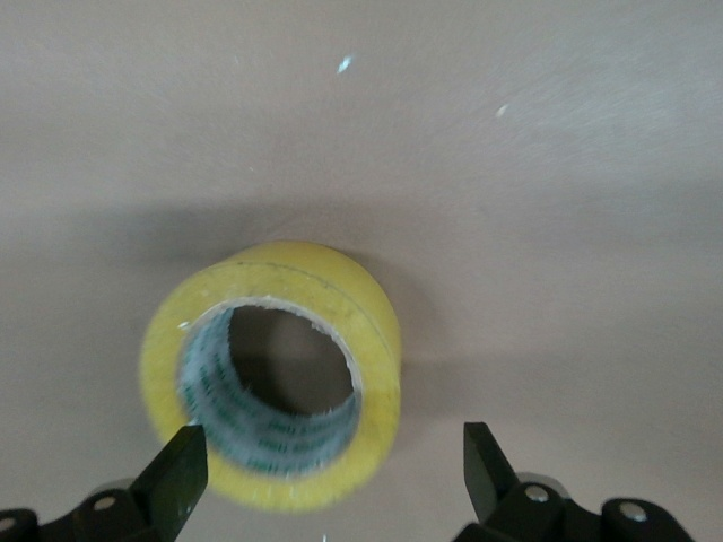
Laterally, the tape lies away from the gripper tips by 3.5 centimeters to the left.
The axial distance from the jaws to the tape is 6.9 centimeters.
